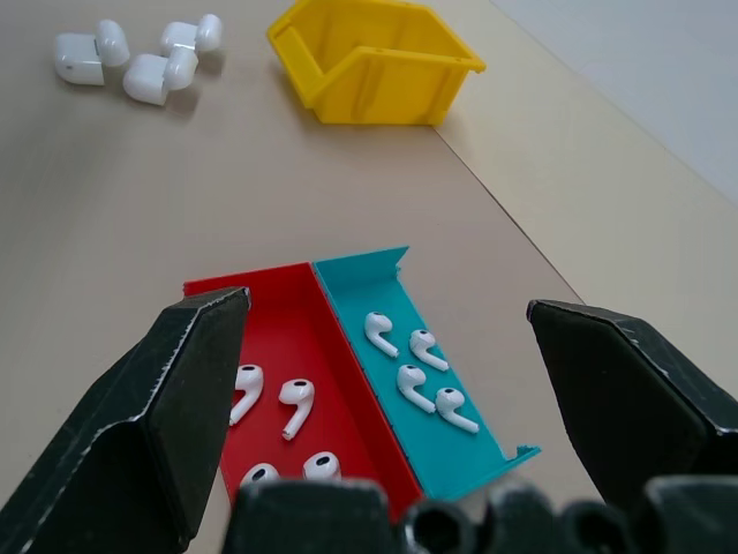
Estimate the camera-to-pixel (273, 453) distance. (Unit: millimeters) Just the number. 222
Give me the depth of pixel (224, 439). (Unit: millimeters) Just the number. 83
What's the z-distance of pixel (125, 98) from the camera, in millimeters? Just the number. 363
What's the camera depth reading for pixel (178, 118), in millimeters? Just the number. 367
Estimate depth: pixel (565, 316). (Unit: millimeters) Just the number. 87
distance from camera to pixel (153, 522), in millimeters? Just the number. 62
